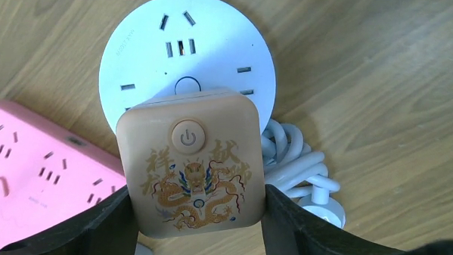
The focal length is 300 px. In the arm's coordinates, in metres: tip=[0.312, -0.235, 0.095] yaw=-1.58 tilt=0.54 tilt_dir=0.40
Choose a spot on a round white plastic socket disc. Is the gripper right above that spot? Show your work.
Round white plastic socket disc: pixel (184, 42)
Spot straight below the gripper: (201, 188)
Error right in the picture ≈ -0.019 m
Error up in the picture ≈ 0.067 m
Picture right, in the arm's axes = (cos(yaw), sin(yaw)) = (cos(-1.58), sin(-1.58)) = (-0.009, -1.000)
Picture up, in the arm's axes = (-sin(yaw), cos(yaw)) = (1.000, -0.009)
Move = error right × picture right + error up × picture up = -0.019 × (-0.009, -1.000) + 0.067 × (1.000, -0.009) = (0.067, 0.018) m
Target = tip + move = (0.312, -0.235) + (0.067, 0.018) = (0.379, -0.217) m
Length of the move = √(0.067² + 0.018²) = 0.069 m
Lined up (within 0.02 m)? 0.069 ≥ 0.02, so no
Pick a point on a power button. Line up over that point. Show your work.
Power button: pixel (188, 133)
Spot straight below the gripper: (201, 188)
Error right in the picture ≈ 0.002 m
Error up in the picture ≈ 0.036 m
Picture right, in the arm's axes = (cos(yaw), sin(yaw)) = (cos(-1.58), sin(-1.58)) = (-0.009, -1.000)
Picture up, in the arm's axes = (-sin(yaw), cos(yaw)) = (1.000, -0.009)
Move = error right × picture right + error up × picture up = 0.002 × (-0.009, -1.000) + 0.036 × (1.000, -0.009) = (0.036, -0.002) m
Target = tip + move = (0.312, -0.235) + (0.036, -0.002) = (0.348, -0.237) m
Length of the move = √(0.036² + (-0.002)²) = 0.036 m
Lined up already (within 0.02 m)? 0.036 ≥ 0.02, so no
